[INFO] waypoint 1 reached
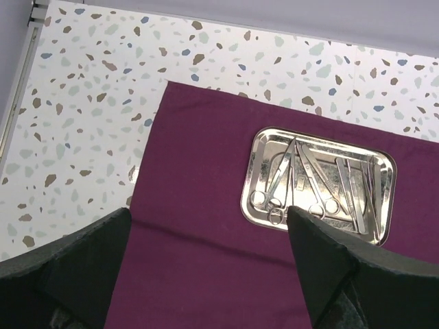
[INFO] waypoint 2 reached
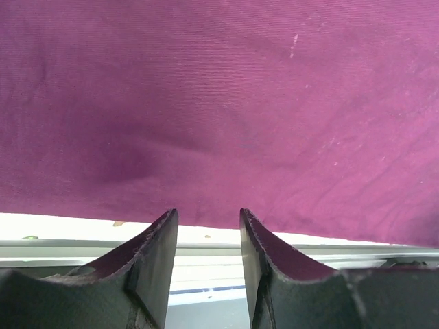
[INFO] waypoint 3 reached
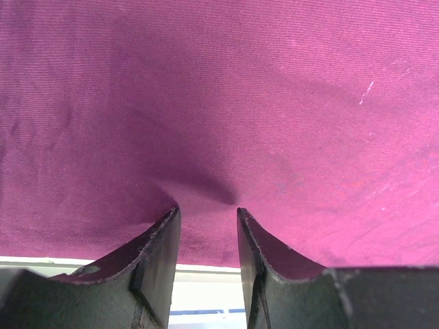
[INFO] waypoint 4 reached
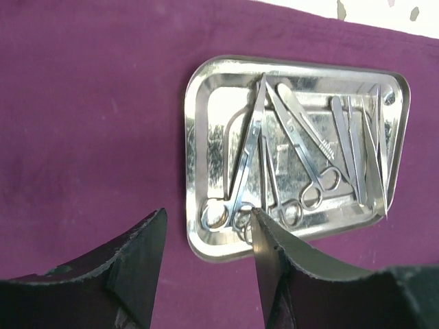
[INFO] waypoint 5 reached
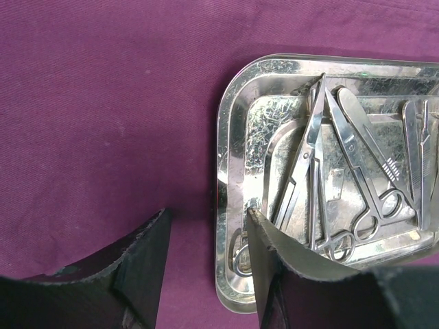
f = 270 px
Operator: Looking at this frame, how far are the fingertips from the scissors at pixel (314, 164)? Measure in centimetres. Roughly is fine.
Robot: approx. 7 cm
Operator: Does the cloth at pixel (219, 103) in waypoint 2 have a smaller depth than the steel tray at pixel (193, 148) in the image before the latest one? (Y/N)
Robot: Y
